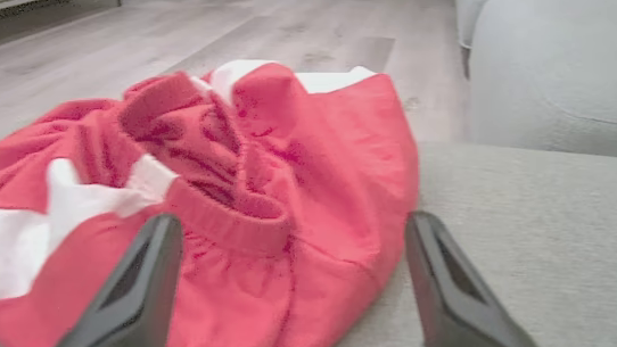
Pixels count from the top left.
How far does the camera sit from pixel <566, 265>? Use a full sentence. Looking through the camera, pixel <566, 265> is about 28.4 cm away.
What's the depth of the jersey near <199, 231> in this frame? Use a full sentence. The distance from the camera to the jersey near <199, 231> comes out to 23.4 cm.
Pixel <282, 138> vs pixel <597, 292>: how much deeper into the scene is the first? Use a full sentence. Pixel <282, 138> sits deeper in the scene than pixel <597, 292>, by 5.5 cm.
How much more distant than pixel <251, 38> is pixel <82, 10>? Use a full sentence. The depth of pixel <82, 10> exceeds that of pixel <251, 38> by 44.2 cm.
Give me the difference in range between pixel <76, 9> and pixel <614, 343>, the first being farther. Use a full sentence. Pixel <76, 9> is more remote from the camera than pixel <614, 343> by 258.5 cm.
What's the as-the-crow-flies distance from the jersey near <199, 231> to pixel <251, 38>? Use a full sentence. The actual distance between the jersey near <199, 231> and pixel <251, 38> is close to 218.8 cm.
